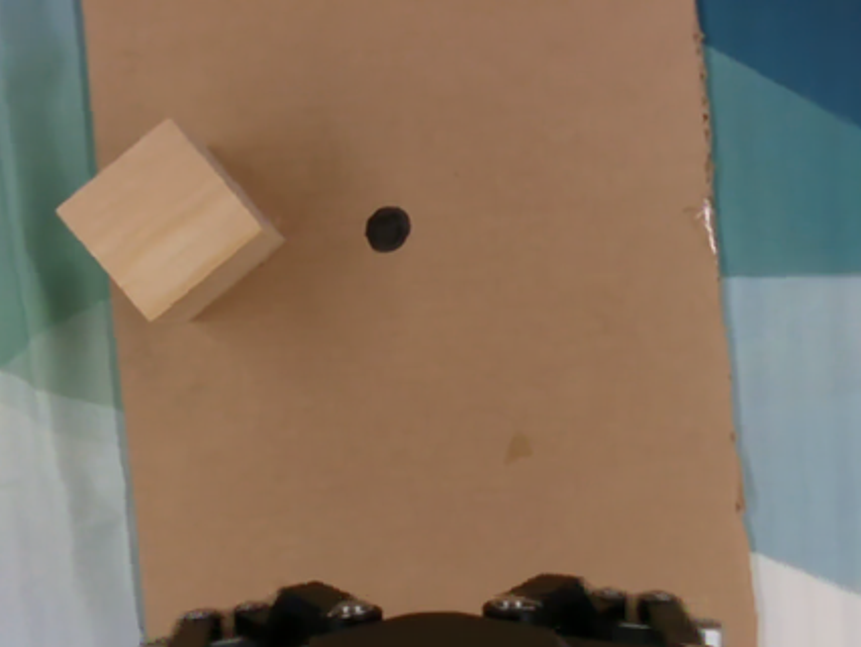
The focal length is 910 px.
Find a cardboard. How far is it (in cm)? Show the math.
Location: (427, 419)
Edge pixels: (121, 373), (719, 314)
Size in the image = √((719 − 121)² + (373 − 314)²) = 601 px
Physical size ≈ 28.3 cm
Depth = focal length × physical size ÷ size in the image = 910 × 28.3 ÷ 601 = 42.9 cm
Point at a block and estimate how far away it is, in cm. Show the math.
Location: (162, 217)
Edge pixels: (116, 161), (223, 290)
Size in the image = √((223 − 116)² + (290 − 161)²) = 168 px
Physical size ≈ 6.8 cm
Depth = focal length × physical size ÷ size in the image = 910 × 6.8 ÷ 168 = 36.8 cm
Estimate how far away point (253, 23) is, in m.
0.424
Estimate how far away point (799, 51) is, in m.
0.434
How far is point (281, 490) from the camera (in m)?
0.429
